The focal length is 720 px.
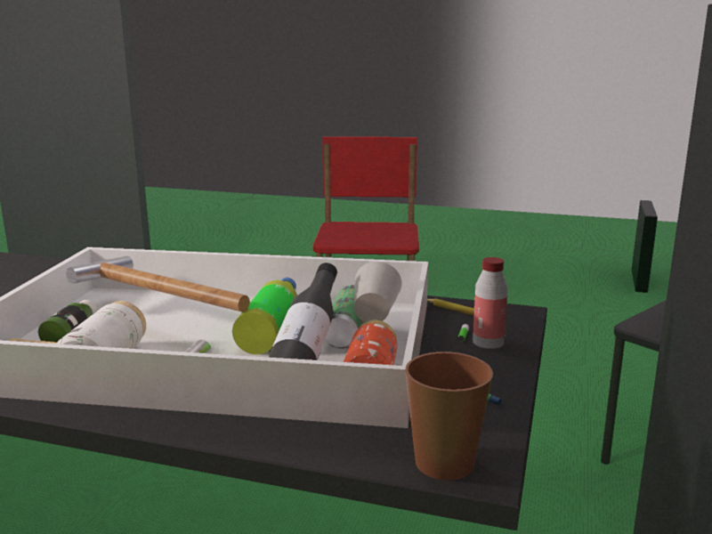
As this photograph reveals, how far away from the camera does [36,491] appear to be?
7.035 ft

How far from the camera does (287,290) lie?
1.108 m

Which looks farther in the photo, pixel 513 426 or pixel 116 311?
pixel 116 311

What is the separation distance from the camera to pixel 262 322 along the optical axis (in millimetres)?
1003

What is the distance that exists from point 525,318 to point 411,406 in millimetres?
476

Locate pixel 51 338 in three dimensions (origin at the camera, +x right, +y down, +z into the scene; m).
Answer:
(-0.438, 0.103, 1.036)

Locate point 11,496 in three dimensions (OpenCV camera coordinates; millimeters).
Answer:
(-1016, 675, 2124)

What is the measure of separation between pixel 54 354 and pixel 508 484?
554mm

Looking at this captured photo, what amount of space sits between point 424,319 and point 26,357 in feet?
1.867

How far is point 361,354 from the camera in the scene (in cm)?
88.8

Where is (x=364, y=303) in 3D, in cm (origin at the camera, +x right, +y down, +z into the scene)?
(1.2, 5.3, 102.6)

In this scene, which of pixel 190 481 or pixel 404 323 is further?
pixel 190 481

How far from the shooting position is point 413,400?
72.6 centimetres

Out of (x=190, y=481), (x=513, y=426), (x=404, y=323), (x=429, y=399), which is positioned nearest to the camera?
(x=429, y=399)

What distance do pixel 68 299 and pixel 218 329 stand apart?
0.289 metres

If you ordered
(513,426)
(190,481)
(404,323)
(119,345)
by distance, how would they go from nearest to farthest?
(513,426) < (119,345) < (404,323) < (190,481)

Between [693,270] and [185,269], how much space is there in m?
0.798

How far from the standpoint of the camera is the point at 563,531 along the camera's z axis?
1.967 metres

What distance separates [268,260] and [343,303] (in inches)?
8.40

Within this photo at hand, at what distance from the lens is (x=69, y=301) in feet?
3.962

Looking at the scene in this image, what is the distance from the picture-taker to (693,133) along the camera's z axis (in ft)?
3.379

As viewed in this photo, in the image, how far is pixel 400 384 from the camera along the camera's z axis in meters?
0.821
